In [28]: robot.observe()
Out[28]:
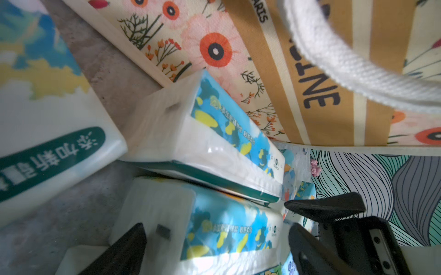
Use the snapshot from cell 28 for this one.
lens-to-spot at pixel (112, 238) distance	12.5 cm
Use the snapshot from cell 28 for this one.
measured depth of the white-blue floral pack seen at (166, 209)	9.3 cm
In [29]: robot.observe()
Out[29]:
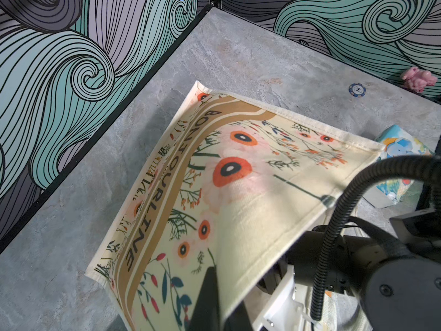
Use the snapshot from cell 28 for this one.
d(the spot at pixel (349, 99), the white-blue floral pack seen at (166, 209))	17.2 cm
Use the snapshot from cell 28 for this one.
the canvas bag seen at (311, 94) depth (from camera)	14.8 cm
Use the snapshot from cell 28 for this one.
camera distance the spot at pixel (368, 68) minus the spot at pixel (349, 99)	-7.5 cm
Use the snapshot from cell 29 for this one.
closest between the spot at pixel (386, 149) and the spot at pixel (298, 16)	The spot at pixel (386, 149)
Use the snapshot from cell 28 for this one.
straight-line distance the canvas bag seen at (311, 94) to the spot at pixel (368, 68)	9.1 cm
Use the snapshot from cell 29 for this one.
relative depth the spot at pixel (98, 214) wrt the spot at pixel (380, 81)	-8.8 cm
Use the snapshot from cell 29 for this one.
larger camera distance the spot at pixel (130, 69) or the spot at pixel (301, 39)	The spot at pixel (301, 39)
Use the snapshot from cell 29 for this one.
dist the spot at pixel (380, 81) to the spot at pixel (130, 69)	67.6 cm
